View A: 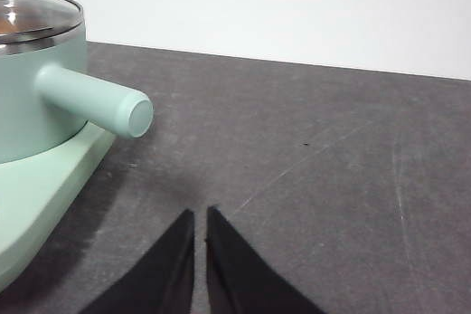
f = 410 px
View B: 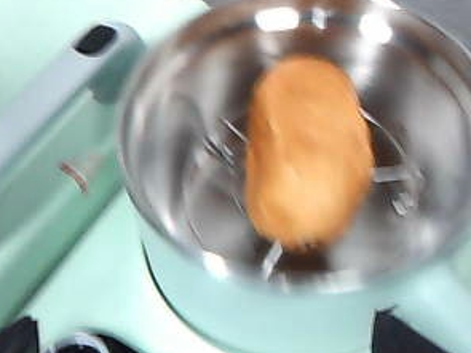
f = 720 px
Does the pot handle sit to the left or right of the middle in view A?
left
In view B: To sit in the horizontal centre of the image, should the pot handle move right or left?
left
